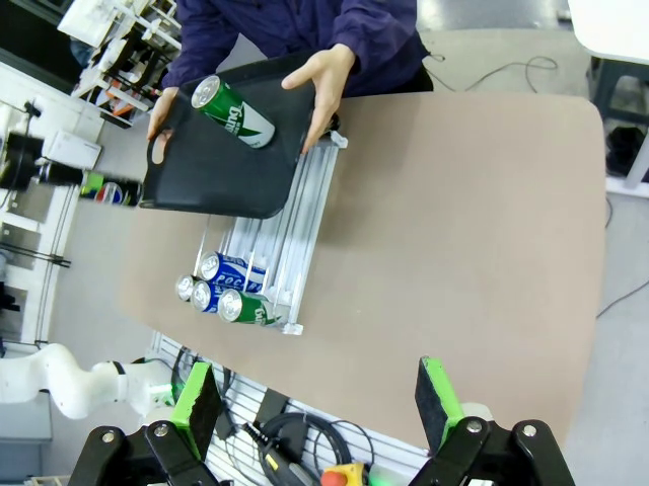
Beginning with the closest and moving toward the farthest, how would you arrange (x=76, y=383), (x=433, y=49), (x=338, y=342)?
(x=338, y=342), (x=76, y=383), (x=433, y=49)

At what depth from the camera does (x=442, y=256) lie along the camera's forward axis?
1.799ft

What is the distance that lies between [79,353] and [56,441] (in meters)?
1.510

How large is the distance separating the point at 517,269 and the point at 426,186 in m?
0.201

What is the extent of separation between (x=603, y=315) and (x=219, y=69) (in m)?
2.932

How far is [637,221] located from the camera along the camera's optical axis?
104.6cm

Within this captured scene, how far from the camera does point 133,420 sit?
2.250 m

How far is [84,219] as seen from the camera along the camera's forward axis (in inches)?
127.60

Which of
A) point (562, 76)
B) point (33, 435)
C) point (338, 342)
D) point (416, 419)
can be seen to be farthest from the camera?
point (33, 435)

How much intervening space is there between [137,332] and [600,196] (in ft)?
8.661

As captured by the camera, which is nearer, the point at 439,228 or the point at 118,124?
the point at 439,228

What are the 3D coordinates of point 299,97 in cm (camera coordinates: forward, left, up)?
(53.8, 4.2, 24.4)

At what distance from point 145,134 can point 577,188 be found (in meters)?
3.272

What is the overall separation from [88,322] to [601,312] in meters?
3.572

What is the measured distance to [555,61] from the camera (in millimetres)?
1299

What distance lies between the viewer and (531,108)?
51.2 centimetres

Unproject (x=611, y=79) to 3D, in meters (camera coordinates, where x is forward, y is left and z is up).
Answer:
(0.912, -1.007, 0.619)

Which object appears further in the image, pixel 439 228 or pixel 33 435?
pixel 33 435

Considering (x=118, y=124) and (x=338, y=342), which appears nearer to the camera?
(x=338, y=342)

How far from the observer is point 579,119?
0.466 metres

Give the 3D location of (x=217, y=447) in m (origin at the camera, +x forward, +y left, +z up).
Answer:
(0.872, 0.295, -0.519)

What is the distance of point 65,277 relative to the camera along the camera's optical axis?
10.740ft

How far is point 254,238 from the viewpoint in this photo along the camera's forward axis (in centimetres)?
74.5
